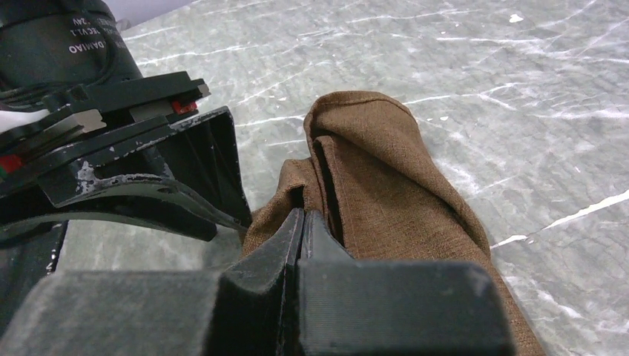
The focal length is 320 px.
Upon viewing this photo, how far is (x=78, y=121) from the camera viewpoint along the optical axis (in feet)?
0.342

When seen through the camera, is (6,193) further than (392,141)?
No

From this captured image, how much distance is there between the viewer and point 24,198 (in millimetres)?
131

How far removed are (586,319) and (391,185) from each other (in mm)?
112

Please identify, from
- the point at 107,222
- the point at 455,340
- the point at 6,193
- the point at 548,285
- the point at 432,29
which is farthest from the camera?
the point at 432,29

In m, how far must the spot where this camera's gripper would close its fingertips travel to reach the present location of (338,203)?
0.041

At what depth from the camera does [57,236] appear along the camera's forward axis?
10.60 inches

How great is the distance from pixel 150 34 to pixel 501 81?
1.532ft

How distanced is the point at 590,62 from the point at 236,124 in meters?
0.287

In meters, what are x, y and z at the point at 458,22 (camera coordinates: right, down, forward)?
(0.131, -0.146, 0.304)

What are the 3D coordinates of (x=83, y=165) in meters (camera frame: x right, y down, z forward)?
(-0.080, -0.004, 0.108)

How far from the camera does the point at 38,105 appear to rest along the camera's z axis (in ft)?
0.400

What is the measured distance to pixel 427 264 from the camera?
34 millimetres

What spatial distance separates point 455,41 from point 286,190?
0.727ft

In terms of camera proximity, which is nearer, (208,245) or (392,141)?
(392,141)

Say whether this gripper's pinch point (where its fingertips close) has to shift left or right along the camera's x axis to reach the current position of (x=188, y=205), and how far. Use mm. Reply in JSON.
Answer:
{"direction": "left", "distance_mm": 62}

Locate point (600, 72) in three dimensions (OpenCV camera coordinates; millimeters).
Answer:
(202, -75, 230)

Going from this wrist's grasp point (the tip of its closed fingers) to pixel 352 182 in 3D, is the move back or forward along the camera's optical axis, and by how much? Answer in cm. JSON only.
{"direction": "forward", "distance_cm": 4.8}

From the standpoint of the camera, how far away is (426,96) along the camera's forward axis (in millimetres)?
258

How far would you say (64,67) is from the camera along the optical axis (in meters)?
0.127

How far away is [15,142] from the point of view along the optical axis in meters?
0.108

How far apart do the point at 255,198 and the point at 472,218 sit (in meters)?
0.147

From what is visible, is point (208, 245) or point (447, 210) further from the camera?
point (208, 245)

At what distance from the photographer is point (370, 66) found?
298 mm

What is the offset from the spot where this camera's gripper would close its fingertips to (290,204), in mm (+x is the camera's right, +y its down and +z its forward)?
(-11, -3, 28)

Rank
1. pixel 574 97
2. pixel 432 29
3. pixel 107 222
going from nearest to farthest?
pixel 574 97 → pixel 107 222 → pixel 432 29

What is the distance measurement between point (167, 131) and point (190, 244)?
115mm
